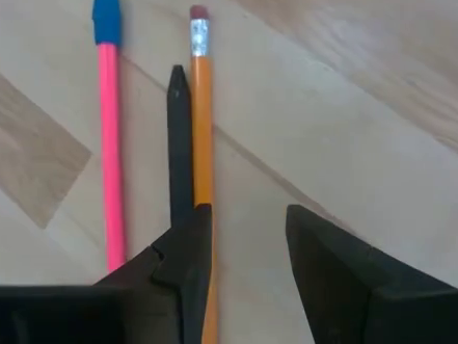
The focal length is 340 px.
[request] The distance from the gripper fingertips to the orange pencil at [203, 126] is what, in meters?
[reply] My estimate: 0.045 m.
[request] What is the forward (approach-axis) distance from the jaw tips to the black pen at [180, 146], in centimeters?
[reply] That'd be 3.6 cm.
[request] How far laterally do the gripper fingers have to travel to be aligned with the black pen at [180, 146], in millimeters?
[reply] Should be 26 mm to the left.
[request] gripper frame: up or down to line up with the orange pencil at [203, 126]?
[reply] Shift up.
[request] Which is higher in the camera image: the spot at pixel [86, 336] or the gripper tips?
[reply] In the camera image, the gripper tips appear higher than the spot at pixel [86, 336].
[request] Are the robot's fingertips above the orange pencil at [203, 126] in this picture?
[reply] No.
